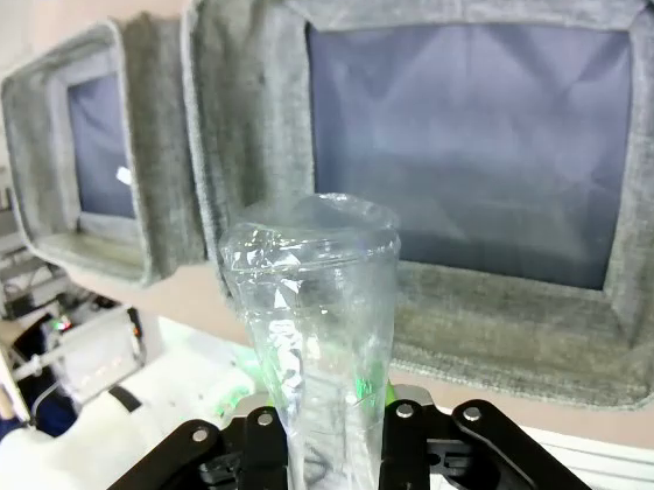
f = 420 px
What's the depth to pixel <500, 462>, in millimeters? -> 83 mm
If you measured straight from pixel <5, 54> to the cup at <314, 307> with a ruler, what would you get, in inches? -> 121.8 in
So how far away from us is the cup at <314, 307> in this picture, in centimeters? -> 9.8 cm
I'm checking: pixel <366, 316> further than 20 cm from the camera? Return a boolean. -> false
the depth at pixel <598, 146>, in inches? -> 8.0 in
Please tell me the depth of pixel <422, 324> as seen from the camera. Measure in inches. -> 10.5 in
